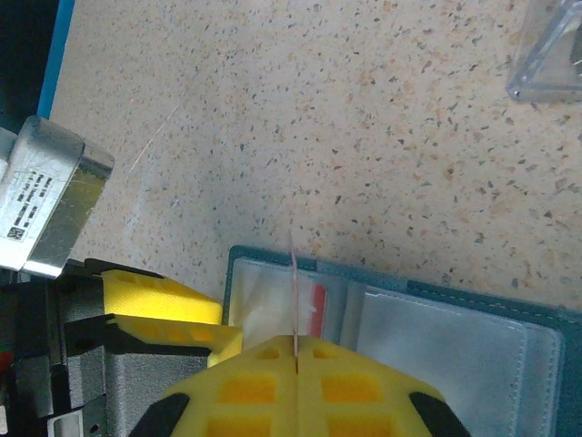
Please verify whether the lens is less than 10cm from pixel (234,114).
no
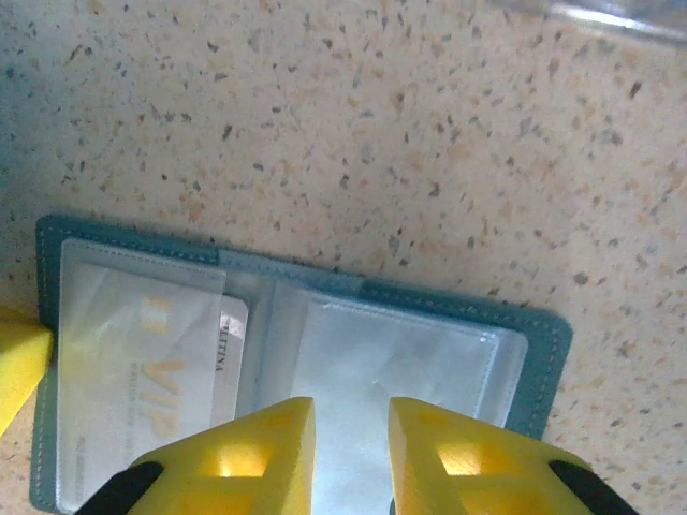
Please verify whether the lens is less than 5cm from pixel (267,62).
no
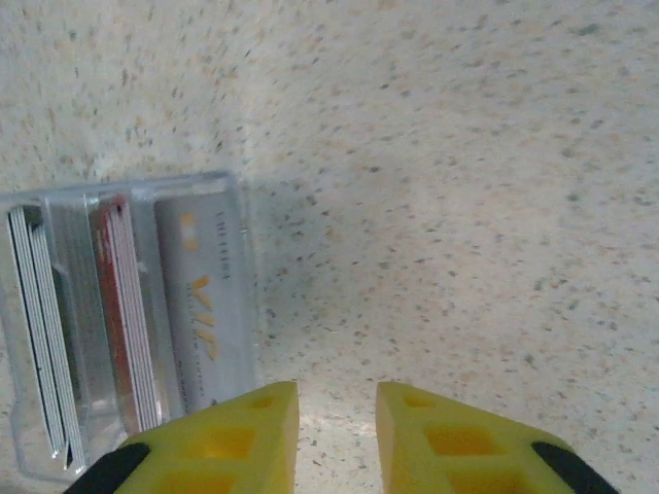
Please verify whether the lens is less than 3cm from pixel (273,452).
no
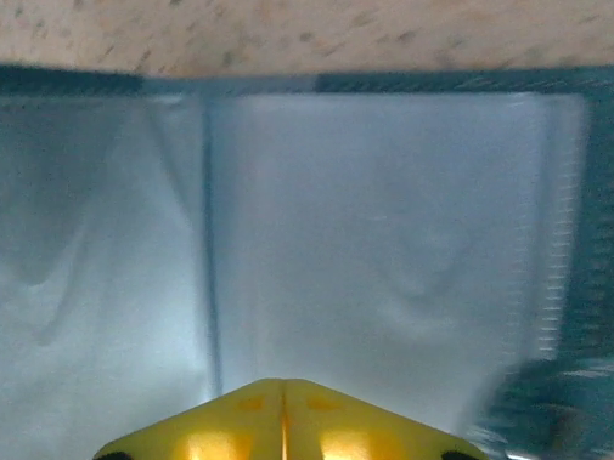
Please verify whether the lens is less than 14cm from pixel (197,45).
yes
